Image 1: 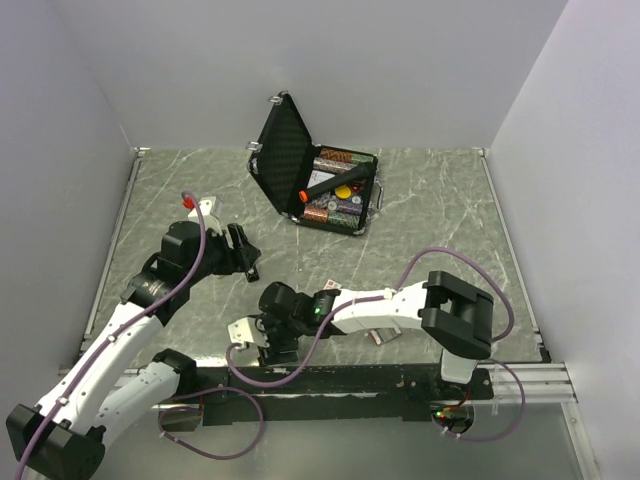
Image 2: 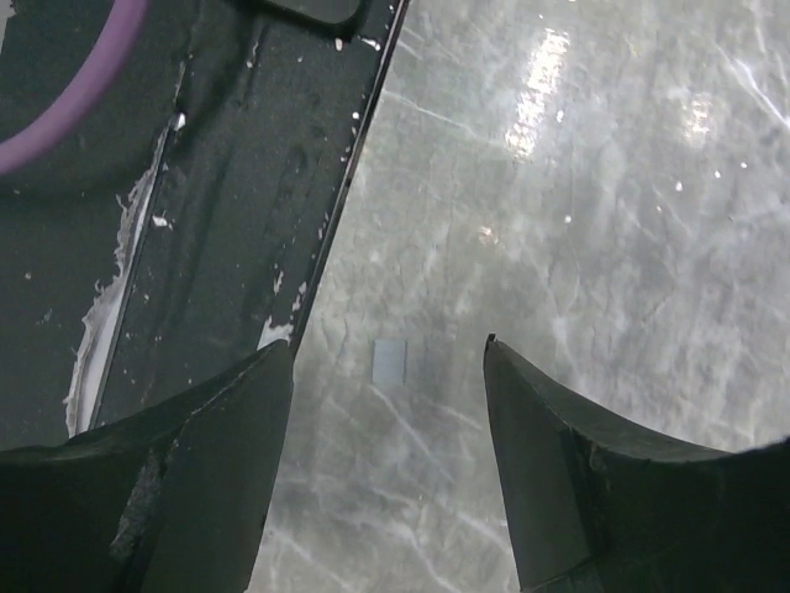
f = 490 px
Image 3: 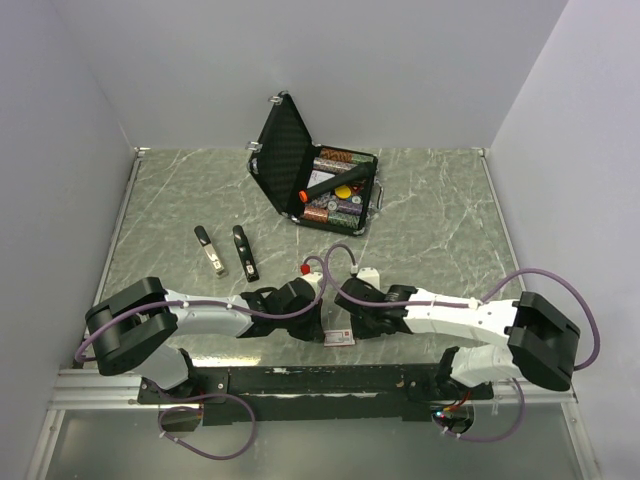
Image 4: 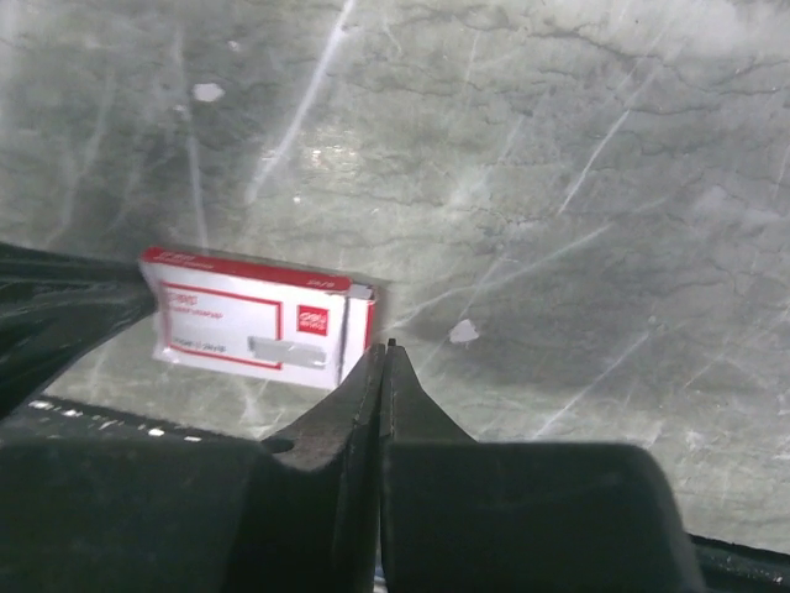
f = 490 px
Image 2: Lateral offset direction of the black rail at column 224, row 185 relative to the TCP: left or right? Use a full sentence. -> Aligning the TCP with the black rail at column 224, row 185 requires a shift to the left.
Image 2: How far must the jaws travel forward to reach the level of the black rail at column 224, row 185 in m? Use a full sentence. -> The approach-axis offset between the TCP and the black rail at column 224, row 185 is 0.058 meters.
